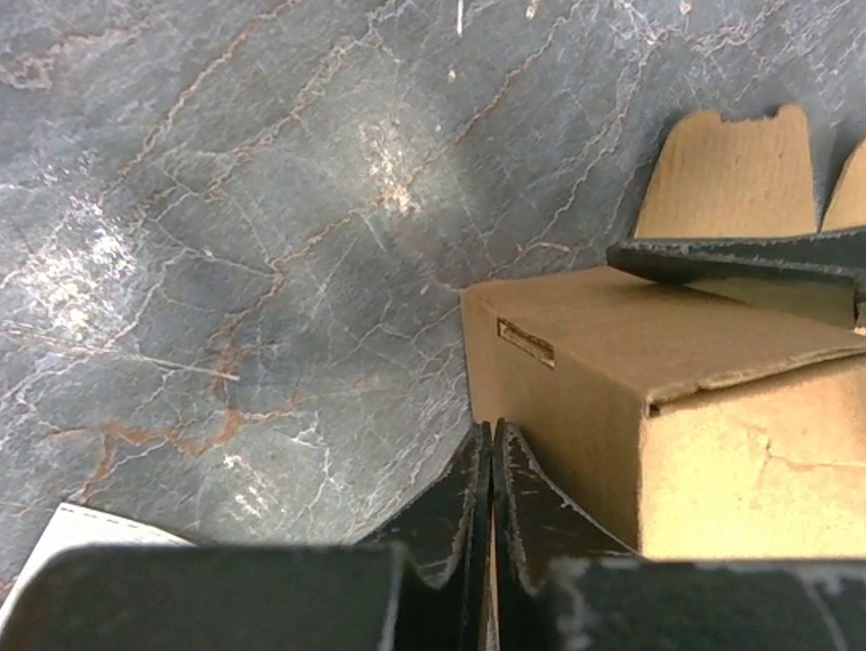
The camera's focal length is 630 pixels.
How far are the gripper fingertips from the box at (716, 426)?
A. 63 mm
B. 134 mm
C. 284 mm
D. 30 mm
A. 63 mm
